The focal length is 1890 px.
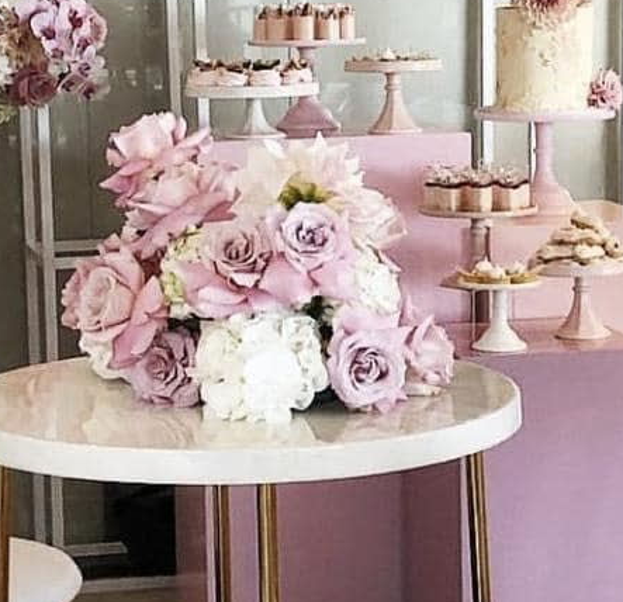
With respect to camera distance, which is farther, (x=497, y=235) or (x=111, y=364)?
(x=497, y=235)

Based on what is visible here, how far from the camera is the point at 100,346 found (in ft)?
7.88

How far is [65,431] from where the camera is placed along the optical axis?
2.20 m

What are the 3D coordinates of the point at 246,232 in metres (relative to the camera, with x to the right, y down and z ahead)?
(-0.08, -0.08, 2.22)

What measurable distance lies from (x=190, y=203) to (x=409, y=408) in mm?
370

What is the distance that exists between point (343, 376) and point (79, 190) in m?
2.49

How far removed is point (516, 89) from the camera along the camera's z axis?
412cm

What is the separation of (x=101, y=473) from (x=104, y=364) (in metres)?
0.34

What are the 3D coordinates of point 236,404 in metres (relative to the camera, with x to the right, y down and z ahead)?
(-0.09, 0.12, 2.22)

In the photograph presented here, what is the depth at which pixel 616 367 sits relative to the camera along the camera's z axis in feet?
12.2

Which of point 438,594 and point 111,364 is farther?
point 438,594

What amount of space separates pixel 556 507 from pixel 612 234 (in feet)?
2.33

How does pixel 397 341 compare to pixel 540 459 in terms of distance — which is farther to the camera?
pixel 540 459

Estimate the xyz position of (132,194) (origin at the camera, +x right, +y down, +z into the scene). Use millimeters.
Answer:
(-225, -133, 2373)

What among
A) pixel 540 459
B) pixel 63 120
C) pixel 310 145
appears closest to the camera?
pixel 310 145

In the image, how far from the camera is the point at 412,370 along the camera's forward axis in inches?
93.9

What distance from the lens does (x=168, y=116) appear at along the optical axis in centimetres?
242

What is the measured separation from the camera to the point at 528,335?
389cm

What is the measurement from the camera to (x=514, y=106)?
4.11 metres

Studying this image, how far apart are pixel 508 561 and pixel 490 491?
15 centimetres

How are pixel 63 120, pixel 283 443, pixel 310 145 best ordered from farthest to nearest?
1. pixel 63 120
2. pixel 310 145
3. pixel 283 443

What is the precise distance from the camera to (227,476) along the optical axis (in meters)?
2.08

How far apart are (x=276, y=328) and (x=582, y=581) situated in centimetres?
166
